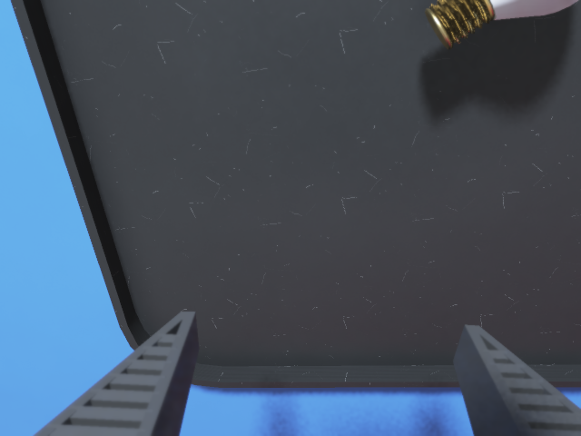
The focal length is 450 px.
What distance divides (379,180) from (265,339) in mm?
96

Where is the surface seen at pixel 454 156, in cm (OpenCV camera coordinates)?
(6.0, -2.2, 16.6)

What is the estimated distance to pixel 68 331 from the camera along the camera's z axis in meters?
0.23

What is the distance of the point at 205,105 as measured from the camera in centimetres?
16.2

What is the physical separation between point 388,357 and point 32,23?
196 mm

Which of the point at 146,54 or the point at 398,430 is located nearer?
the point at 146,54

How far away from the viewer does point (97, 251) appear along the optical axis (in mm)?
184

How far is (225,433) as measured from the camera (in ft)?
0.85

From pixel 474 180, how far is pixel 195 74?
10.8cm

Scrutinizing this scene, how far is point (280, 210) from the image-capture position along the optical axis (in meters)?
0.18

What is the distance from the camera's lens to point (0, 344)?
0.23 meters

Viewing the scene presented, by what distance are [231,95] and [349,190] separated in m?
0.06

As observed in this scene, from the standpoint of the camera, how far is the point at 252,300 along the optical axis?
20.5 cm

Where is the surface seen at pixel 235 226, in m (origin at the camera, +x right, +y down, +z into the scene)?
(-0.022, 0.004, 0.186)

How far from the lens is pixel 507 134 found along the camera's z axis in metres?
0.16

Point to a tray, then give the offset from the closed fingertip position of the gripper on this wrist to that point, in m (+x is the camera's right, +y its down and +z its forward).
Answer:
(323,181), offset (0.003, -0.045, 0.056)

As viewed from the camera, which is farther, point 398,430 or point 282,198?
point 398,430

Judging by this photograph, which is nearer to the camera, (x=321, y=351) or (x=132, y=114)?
(x=132, y=114)
